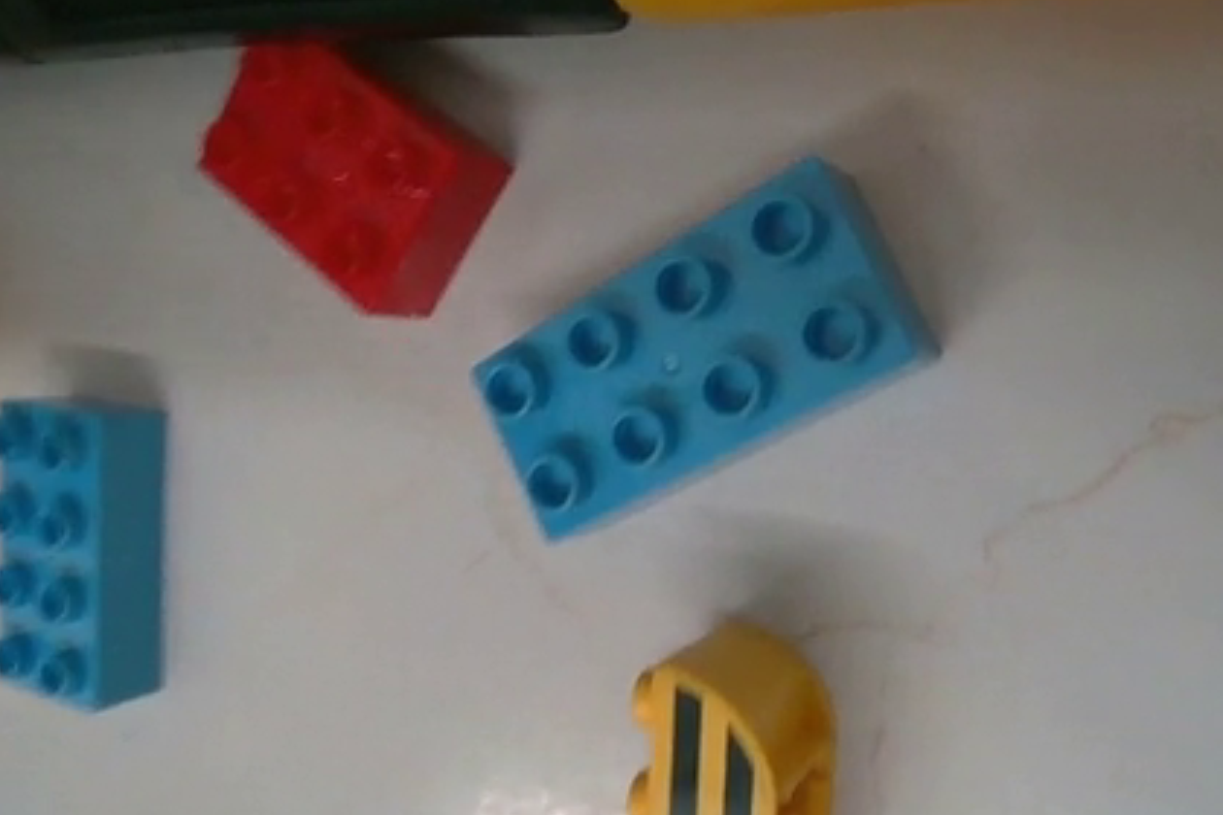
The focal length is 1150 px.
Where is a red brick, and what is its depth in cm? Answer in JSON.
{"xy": [350, 170], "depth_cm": 19.2}
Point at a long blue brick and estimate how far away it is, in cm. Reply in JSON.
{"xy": [703, 385], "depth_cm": 16.1}
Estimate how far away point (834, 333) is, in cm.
15.5
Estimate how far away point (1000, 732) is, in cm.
17.0
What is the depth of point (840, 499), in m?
0.177
